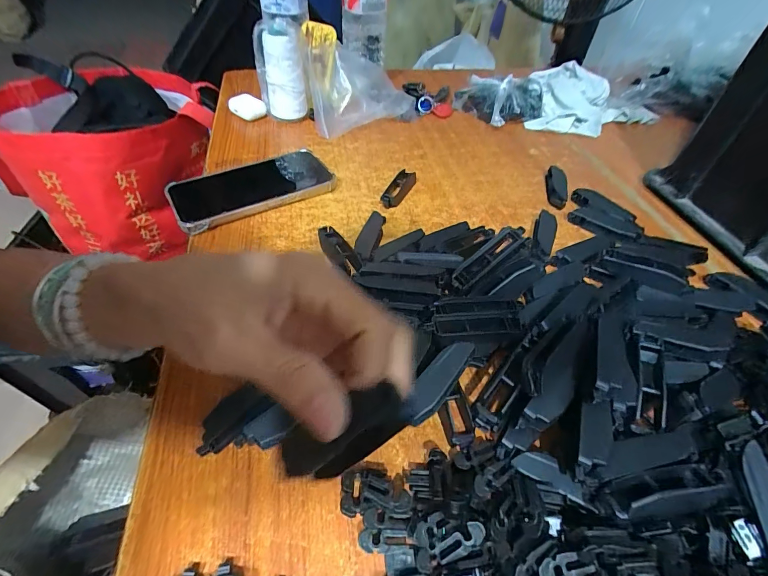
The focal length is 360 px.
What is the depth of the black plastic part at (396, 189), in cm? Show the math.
Edges: (414, 172), (385, 208)
True size ≈ 5.3 cm
Size in the image = √((414 - 385)² + (208 - 172)²) = 46 px
Distance from the camera = focal length × true size / size in the image = 360 × 5.3 / 46 = 41.5 cm
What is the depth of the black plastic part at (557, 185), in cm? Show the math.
Edges: (554, 165), (557, 210)
True size ≈ 5.4 cm
Size in the image = √((557 - 554)² + (210 - 165)²) = 45 px
Distance from the camera = focal length × true size / size in the image = 360 × 5.4 / 45 = 43.2 cm
